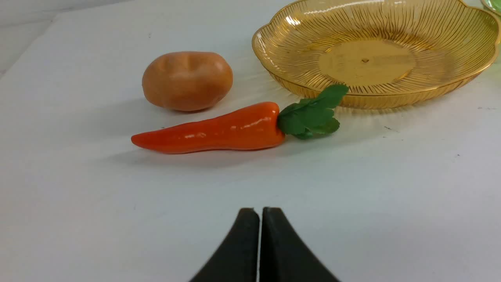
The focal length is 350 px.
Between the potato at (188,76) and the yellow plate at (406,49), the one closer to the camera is the potato.
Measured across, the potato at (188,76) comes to 6.0 cm.
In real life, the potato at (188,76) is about 9.1 cm long.
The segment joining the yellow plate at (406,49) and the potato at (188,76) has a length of 25.5 cm.
